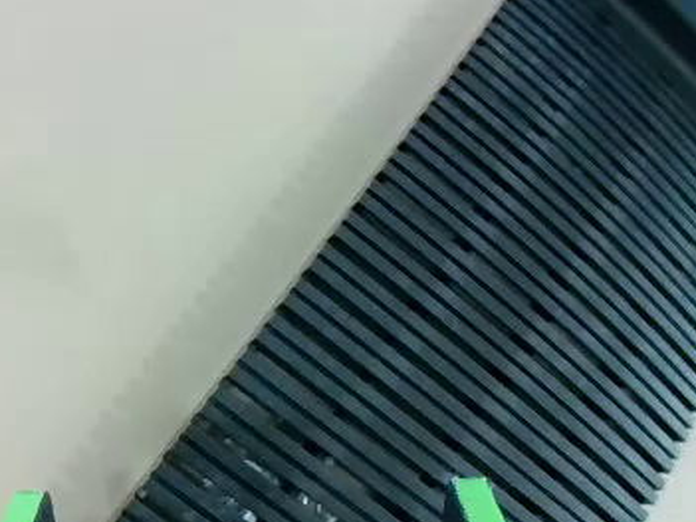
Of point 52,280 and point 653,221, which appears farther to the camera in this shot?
point 653,221

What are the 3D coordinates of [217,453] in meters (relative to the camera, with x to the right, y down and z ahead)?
(-0.042, 0.063, 0.226)

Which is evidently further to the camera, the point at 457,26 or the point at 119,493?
the point at 457,26

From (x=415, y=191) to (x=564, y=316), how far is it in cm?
7.7

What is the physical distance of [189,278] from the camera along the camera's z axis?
0.848 ft

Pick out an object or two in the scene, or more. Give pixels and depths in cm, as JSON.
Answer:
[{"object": "long narrow black rack", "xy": [496, 304], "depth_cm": 26.7}]

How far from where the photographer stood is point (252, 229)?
0.27 m

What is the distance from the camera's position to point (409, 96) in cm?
30.3

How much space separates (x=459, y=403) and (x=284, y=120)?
12.9 centimetres

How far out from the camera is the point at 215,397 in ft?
0.76

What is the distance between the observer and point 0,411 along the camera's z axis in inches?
8.97

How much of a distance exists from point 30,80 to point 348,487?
195 millimetres

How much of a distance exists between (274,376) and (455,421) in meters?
0.07

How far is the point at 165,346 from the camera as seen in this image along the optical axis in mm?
251

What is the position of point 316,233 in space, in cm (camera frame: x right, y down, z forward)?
(-1.2, -1.1, 27.7)

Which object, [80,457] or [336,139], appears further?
[336,139]

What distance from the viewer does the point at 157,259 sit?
0.26 meters

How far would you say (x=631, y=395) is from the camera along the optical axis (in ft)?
0.93
